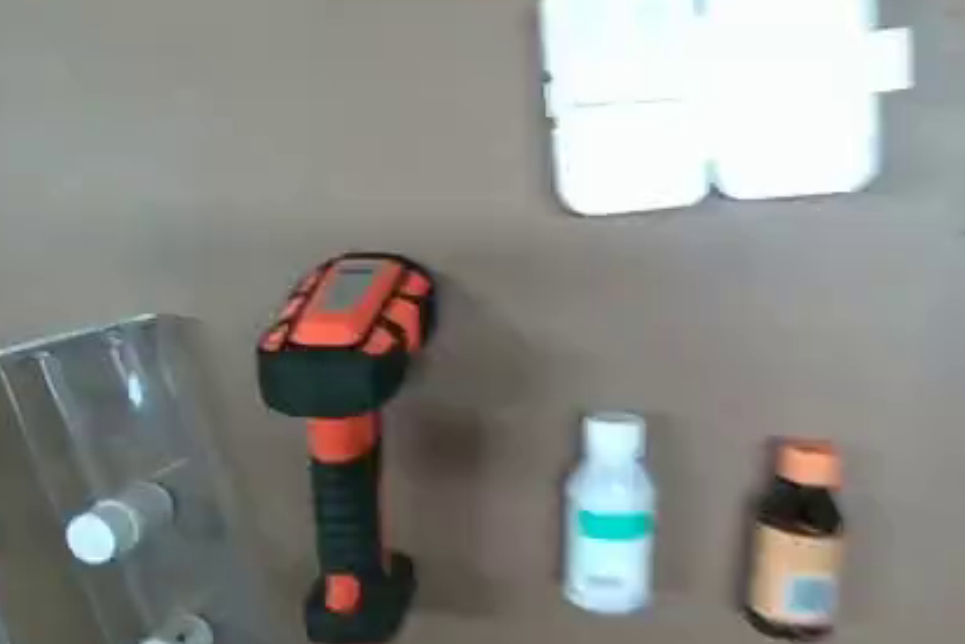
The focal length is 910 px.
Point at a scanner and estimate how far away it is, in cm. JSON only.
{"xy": [347, 502], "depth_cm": 43.9}
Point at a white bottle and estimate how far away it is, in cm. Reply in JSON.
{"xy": [612, 542], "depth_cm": 46.2}
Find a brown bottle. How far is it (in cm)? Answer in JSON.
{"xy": [795, 560], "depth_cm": 45.6}
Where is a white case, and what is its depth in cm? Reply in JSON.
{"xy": [713, 87], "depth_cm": 43.3}
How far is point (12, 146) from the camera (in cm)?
48.8
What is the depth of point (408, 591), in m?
0.497
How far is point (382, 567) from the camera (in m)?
0.460
